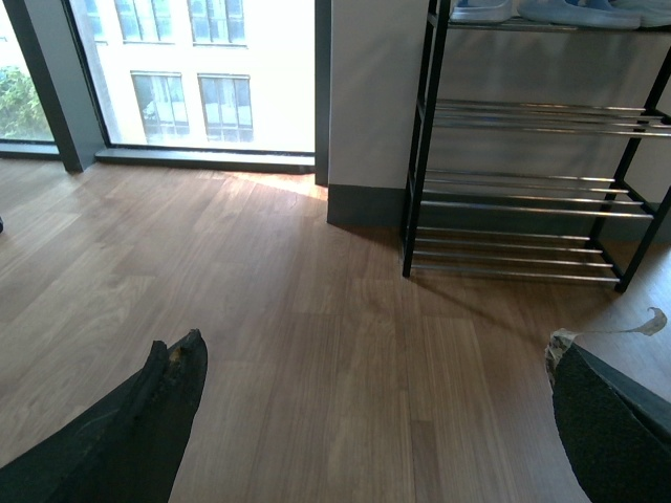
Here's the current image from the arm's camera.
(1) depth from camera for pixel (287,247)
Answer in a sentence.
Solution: The image puts pixel (287,247) at a depth of 106 cm.
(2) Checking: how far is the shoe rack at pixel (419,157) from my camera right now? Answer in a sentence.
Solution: The shoe rack at pixel (419,157) is at a depth of 87 cm.
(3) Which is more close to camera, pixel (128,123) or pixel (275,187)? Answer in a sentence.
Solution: Of pixel (128,123) and pixel (275,187), the one in front from the camera's view is pixel (275,187).
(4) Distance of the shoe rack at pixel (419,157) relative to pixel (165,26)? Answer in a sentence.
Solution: The real-world distance between pixel (165,26) and the shoe rack at pixel (419,157) is approximately 114 cm.
